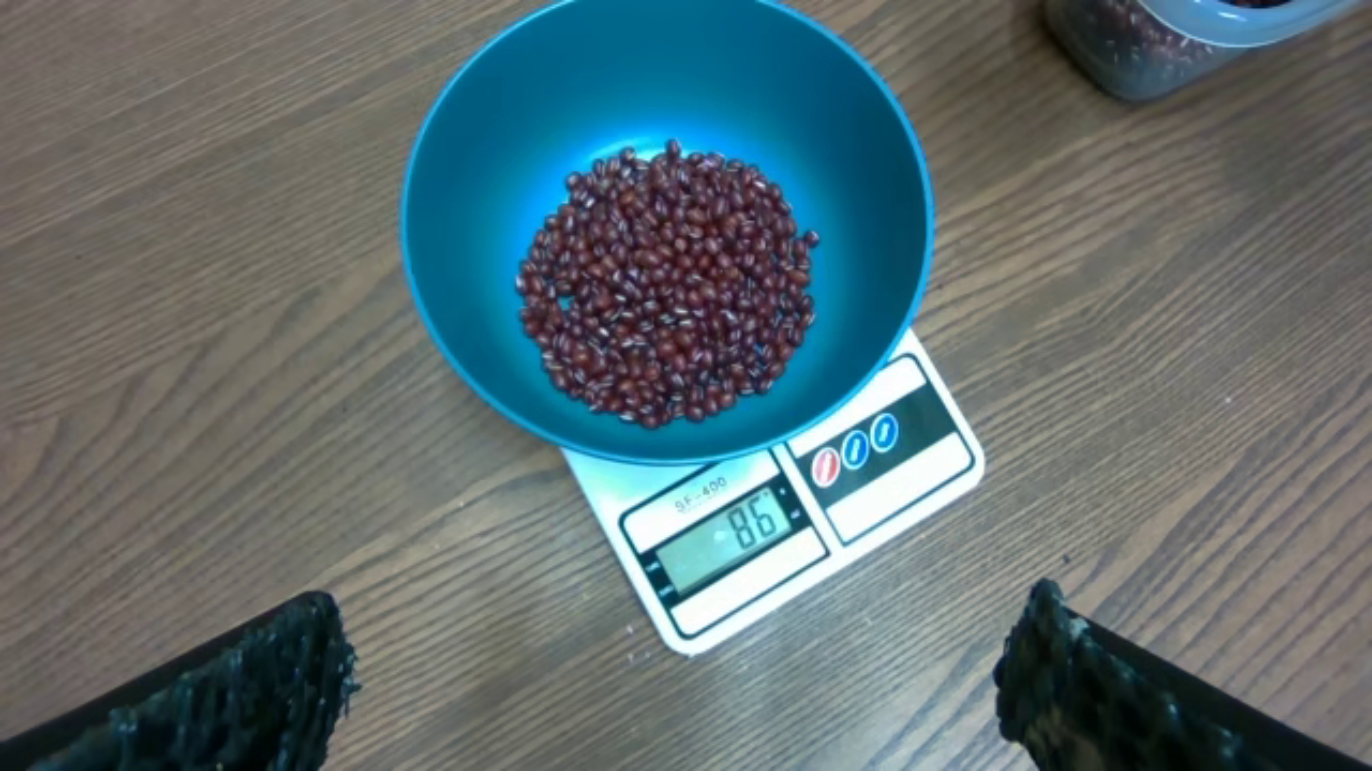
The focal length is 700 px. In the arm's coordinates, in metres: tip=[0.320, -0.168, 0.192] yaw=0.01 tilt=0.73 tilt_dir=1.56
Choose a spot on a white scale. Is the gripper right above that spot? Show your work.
White scale: at (732, 532)
Going straight down, the gripper lands at: (670, 603)
Gap right in the image ≈ 0.023 m
Gap up in the image ≈ 0.028 m
Image right, in the arm's axes = (cos(yaw), sin(yaw)) = (cos(0.01), sin(0.01)) = (1.000, 0.010)
Image up, in the arm's axes = (-sin(yaw), cos(yaw)) = (-0.010, 1.000)
Move = gap right × image right + gap up × image up = 0.023 × (1.000, 0.010) + 0.028 × (-0.010, 1.000) = (0.023, 0.028) m
New position = tip + move = (0.320, -0.168) + (0.023, 0.028) = (0.343, -0.140) m
Distance to move = √(0.023² + 0.028²) = 0.036 m
Lined up (within 0.02 m)? 0.036 ≥ 0.02, so no
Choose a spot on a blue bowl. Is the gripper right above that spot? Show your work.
Blue bowl: at (612, 73)
Going straight down, the gripper lands at: (670, 603)
Gap right in the image ≈ -0.027 m
Gap up in the image ≈ 0.195 m
Image right, in the arm's axes = (cos(yaw), sin(yaw)) = (cos(0.01), sin(0.01)) = (1.000, 0.010)
Image up, in the arm's axes = (-sin(yaw), cos(yaw)) = (-0.010, 1.000)
Move = gap right × image right + gap up × image up = -0.027 × (1.000, 0.010) + 0.195 × (-0.010, 1.000) = (-0.029, 0.195) m
New position = tip + move = (0.320, -0.168) + (-0.029, 0.195) = (0.291, 0.027) m
Distance to move = √((-0.029)² + 0.195²) = 0.197 m
Lined up (within 0.02 m)? 0.197 ≥ 0.02, so no
